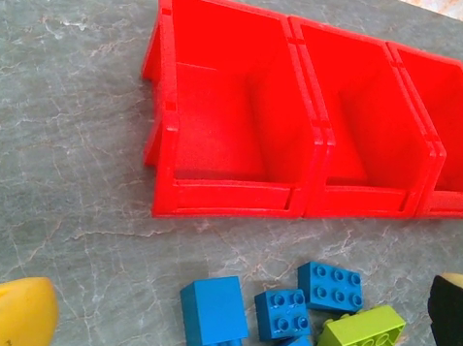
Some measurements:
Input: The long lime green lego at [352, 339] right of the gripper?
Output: yes
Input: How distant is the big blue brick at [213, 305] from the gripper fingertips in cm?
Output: approx. 16.2 cm
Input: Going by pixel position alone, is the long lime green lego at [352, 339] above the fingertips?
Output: no
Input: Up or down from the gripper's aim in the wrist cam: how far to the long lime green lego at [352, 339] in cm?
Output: 15.9 cm down
